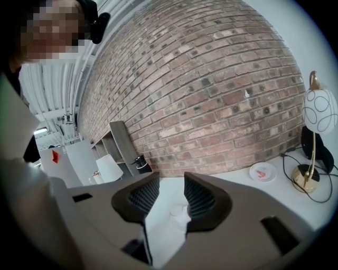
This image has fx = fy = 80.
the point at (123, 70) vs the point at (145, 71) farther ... The point at (123, 70).
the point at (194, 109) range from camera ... 396 mm.
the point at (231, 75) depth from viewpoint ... 276 mm.
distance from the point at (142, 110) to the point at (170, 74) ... 295 mm.
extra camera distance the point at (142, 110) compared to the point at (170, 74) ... 141 mm.
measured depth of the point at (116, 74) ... 540 mm.
